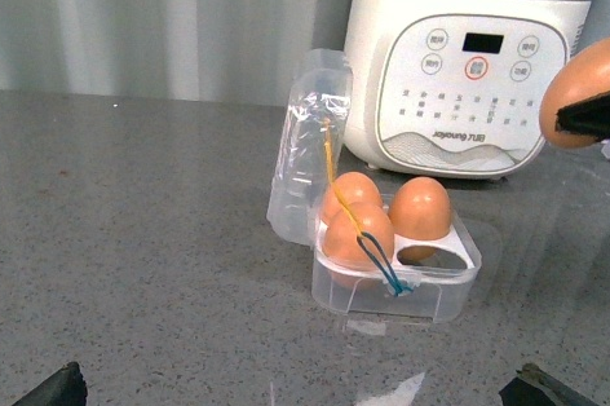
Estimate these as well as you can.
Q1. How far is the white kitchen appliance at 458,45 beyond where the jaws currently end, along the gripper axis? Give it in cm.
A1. Looks like 38.7 cm.

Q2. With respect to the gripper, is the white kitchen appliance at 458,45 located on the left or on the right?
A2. Right, no doubt.

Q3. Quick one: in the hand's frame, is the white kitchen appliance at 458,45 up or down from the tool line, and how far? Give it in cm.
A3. 2.1 cm up in the tool frame.

